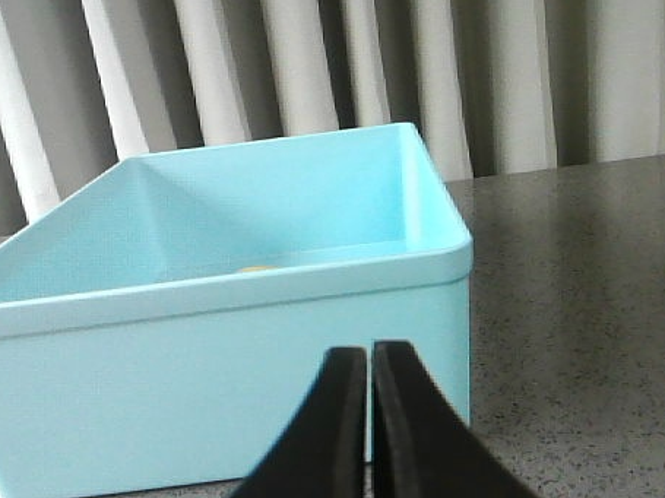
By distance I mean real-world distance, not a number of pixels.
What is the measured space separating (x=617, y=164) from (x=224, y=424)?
56.9 centimetres

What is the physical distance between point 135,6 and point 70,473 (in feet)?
1.718

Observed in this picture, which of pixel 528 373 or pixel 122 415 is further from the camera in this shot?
pixel 528 373

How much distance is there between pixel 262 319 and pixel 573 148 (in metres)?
0.583

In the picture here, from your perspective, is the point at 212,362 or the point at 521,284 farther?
the point at 521,284

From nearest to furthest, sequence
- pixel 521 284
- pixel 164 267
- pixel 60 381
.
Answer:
pixel 60 381
pixel 521 284
pixel 164 267

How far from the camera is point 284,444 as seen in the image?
84 mm

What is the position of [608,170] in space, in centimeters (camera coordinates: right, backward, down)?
(28.7, -72.6, -8.2)

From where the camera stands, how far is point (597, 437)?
0.323 meters

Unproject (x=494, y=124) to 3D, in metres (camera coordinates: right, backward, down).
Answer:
(0.178, -0.770, -0.136)

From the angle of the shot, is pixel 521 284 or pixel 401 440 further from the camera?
pixel 521 284

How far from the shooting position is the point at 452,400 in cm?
31.2

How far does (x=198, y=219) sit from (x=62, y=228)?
0.171 meters

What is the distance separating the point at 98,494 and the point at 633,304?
1.040ft

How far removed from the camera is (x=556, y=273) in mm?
499

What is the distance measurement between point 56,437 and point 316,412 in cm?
26.6

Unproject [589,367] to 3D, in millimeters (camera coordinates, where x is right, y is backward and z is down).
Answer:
(137, -379, 63)

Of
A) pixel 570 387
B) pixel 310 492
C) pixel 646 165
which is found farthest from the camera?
pixel 646 165

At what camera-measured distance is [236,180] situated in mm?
596

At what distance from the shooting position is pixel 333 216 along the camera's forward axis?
604 mm

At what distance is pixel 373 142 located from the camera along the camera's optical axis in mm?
582

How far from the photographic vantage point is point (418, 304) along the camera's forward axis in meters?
0.294

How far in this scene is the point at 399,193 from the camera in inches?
23.45
